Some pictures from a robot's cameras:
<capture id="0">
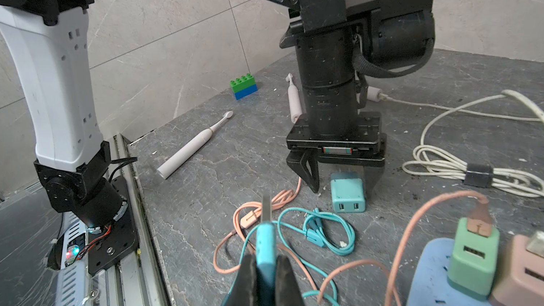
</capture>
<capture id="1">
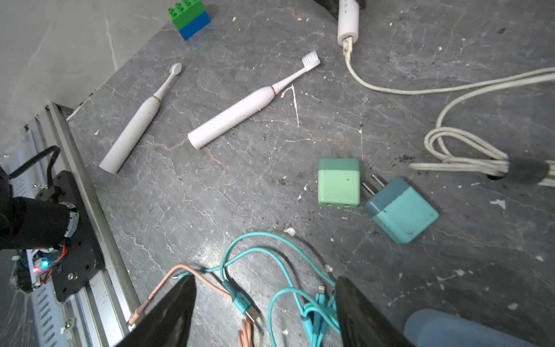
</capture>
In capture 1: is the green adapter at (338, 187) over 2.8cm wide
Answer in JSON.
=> {"result": true}
